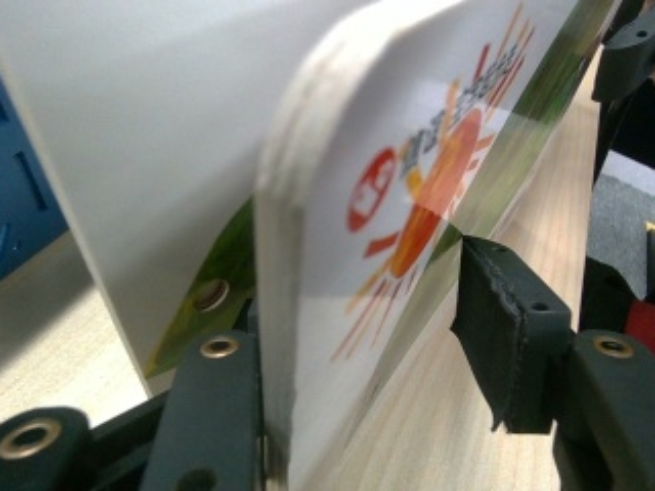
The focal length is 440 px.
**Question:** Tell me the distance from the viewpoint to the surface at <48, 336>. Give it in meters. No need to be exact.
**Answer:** 0.14m

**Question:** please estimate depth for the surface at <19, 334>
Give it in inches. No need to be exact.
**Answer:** 6in

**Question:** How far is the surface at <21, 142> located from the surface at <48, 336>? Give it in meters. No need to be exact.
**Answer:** 0.06m

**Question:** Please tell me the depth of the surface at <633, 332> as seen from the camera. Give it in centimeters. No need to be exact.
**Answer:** 26cm

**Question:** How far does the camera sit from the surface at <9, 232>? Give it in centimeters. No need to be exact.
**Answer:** 14cm

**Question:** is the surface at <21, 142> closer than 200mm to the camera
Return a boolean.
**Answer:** True

